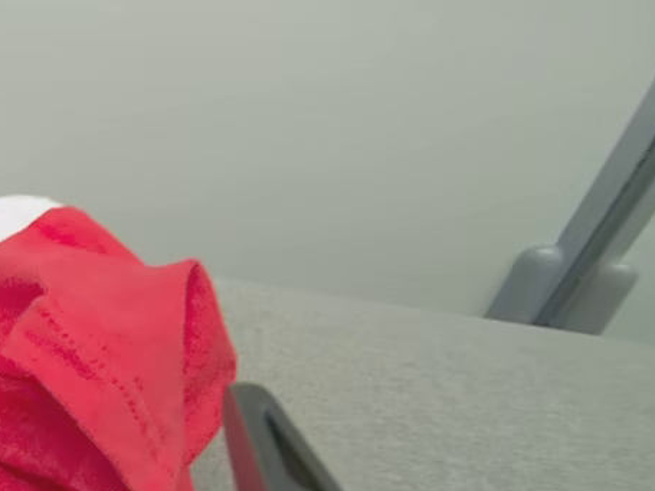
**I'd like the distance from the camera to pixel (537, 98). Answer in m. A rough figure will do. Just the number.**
0.66

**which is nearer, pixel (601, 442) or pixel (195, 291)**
pixel (195, 291)

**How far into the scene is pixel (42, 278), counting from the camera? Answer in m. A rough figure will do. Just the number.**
0.17

